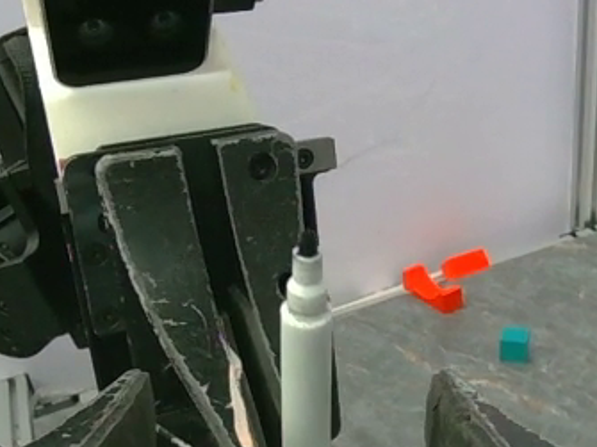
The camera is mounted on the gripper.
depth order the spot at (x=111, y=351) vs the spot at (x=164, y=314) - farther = spot at (x=111, y=351)
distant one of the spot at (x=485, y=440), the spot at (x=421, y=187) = spot at (x=421, y=187)
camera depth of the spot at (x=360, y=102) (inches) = 33.6
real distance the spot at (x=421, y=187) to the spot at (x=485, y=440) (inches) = 32.6
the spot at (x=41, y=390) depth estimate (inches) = 32.7
